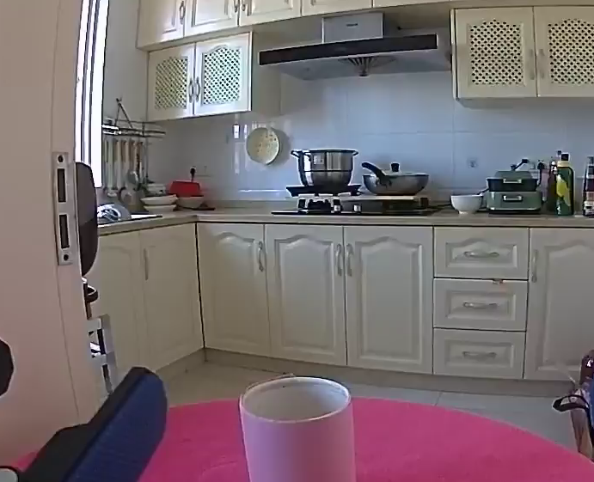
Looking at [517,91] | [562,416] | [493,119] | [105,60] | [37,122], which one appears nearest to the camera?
[37,122]

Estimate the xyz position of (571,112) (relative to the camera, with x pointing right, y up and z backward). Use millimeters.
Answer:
(1279, 609, -2216)

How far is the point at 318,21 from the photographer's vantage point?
2.512 metres

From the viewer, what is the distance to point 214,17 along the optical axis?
271.1 centimetres

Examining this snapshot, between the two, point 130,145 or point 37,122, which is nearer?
point 37,122

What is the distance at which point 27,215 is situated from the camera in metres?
0.577

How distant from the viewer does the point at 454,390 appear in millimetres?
2194

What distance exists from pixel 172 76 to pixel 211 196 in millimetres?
765

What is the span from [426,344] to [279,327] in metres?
0.726

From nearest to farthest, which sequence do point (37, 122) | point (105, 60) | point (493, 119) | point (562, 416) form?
point (37, 122) < point (562, 416) < point (493, 119) < point (105, 60)

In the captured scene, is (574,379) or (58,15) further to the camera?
(574,379)

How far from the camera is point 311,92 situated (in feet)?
9.364

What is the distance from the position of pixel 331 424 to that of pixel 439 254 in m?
1.913

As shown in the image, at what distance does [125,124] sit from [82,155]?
33.4cm

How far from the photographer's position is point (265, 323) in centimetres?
260.4

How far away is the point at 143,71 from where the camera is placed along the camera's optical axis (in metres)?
3.048

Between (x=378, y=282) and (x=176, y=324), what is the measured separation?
1022 mm

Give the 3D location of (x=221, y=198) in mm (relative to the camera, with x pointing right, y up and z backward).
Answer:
(-462, 257, -3211)

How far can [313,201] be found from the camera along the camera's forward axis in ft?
8.554

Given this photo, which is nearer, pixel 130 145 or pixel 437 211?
pixel 437 211

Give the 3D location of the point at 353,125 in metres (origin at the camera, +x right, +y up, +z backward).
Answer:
(0.294, 0.610, -2.764)

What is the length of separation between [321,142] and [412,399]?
144.1 centimetres

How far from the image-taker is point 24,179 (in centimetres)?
56.8
